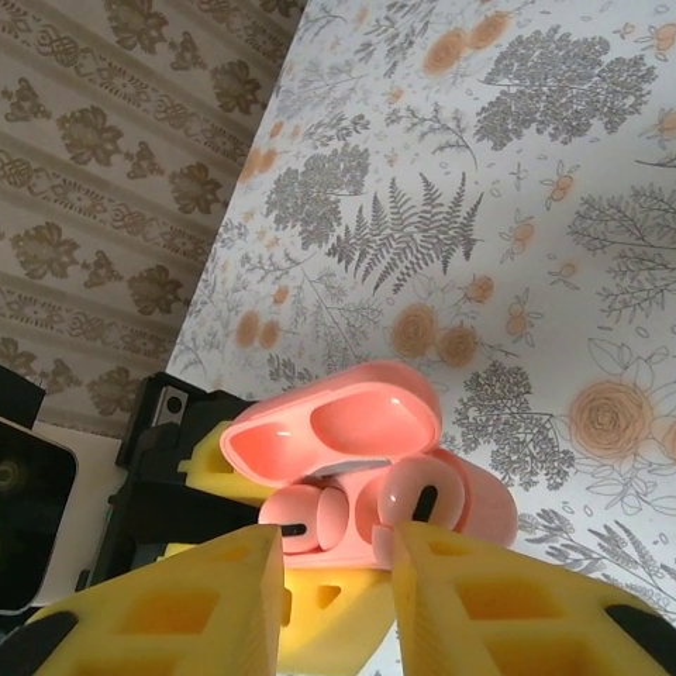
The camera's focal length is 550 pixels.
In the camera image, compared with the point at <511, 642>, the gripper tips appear higher.
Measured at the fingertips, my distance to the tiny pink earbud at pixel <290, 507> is 3.3cm.
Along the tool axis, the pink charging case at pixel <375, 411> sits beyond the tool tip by 2.6cm.
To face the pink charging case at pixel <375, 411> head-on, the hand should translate 0.8cm right and 1.1cm up.
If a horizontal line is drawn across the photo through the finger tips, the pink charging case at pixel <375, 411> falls above it.
